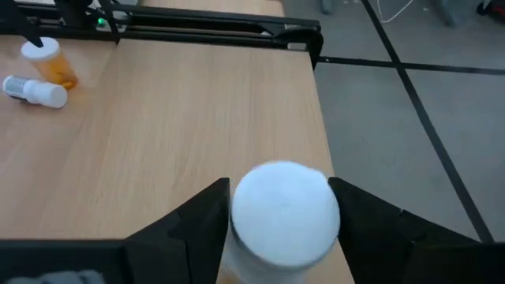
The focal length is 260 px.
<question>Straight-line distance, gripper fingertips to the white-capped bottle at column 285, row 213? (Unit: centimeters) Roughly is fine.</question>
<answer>Approx. 2 centimetres</answer>
